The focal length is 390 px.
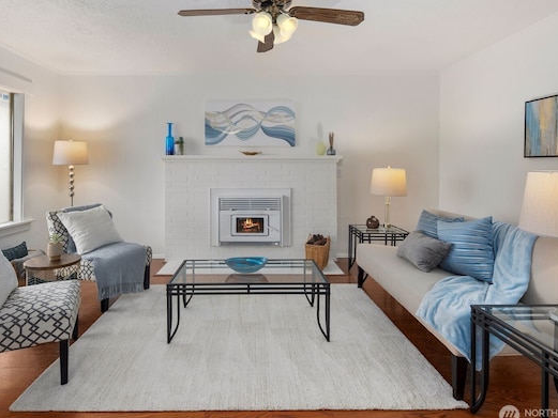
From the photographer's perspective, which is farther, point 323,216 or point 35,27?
point 323,216

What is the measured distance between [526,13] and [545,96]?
69 centimetres

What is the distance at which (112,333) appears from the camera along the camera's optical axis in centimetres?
272

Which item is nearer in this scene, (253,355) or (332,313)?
(253,355)

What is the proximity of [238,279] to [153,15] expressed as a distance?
220cm

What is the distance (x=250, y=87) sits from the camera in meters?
4.99

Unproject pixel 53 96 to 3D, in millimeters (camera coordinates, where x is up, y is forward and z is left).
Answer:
(1404, 4652, 2822)

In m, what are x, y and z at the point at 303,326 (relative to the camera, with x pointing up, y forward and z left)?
(-0.87, 2.90, -0.18)

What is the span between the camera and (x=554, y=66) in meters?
3.28

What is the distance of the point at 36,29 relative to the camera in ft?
10.8

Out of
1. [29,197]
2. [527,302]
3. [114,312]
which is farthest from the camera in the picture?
[29,197]

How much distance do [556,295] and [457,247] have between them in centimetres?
69

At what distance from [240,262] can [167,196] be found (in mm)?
2176

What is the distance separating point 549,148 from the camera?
3327 mm

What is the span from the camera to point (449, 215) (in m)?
3.43

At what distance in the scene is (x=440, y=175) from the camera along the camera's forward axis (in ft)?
17.2

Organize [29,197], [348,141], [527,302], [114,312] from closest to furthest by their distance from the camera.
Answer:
[527,302], [114,312], [29,197], [348,141]

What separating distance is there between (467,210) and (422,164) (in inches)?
35.4

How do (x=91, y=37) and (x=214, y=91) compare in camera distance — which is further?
(x=214, y=91)

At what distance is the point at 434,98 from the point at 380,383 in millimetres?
4121

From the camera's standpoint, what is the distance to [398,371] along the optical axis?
2298 mm

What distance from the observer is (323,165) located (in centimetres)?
490

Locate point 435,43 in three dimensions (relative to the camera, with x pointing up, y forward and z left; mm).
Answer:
(1643, 3912, -1539)
